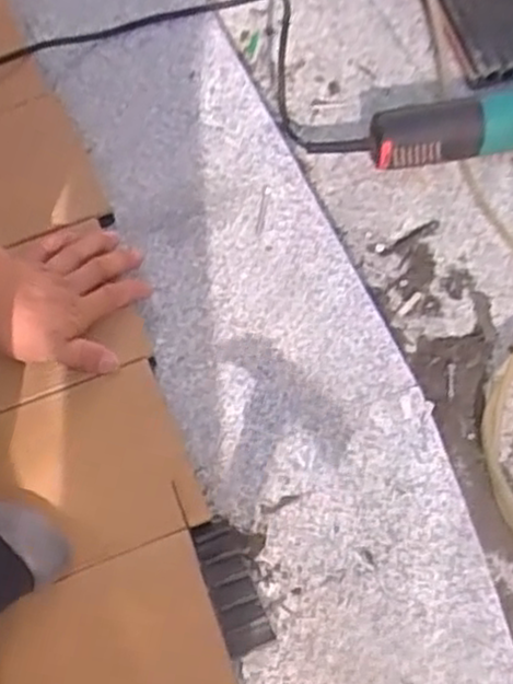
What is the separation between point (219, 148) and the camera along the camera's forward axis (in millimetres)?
827

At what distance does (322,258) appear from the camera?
2.475ft

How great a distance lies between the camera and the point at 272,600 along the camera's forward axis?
596 mm

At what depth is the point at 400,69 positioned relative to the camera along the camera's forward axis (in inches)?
38.69

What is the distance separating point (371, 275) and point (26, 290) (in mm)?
369

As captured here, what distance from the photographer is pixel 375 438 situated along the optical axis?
666 millimetres

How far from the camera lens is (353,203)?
89.0cm

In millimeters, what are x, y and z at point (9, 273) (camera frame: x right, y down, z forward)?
(-186, -50, 611)

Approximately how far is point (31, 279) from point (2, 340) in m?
0.052

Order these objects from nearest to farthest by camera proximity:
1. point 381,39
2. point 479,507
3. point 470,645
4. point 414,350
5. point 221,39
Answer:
1. point 470,645
2. point 479,507
3. point 414,350
4. point 221,39
5. point 381,39

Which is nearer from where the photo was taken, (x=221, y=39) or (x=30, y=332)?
(x=30, y=332)

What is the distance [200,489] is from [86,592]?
12.6 cm

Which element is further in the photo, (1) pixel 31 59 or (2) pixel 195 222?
(1) pixel 31 59

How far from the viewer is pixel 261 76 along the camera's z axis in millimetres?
973

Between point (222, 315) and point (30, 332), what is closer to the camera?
point (30, 332)

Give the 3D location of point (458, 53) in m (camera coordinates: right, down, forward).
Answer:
(0.231, -0.326, 1.006)

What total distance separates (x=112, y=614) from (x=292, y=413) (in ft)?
0.742

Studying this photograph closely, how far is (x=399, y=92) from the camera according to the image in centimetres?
93.7

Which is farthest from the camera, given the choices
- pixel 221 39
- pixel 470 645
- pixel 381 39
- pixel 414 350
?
pixel 381 39

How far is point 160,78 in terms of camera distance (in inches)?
34.39

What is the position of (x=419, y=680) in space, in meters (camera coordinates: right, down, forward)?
(0.120, 0.248, 0.570)

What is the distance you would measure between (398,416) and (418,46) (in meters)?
0.521

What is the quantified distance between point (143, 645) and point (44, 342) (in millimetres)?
244
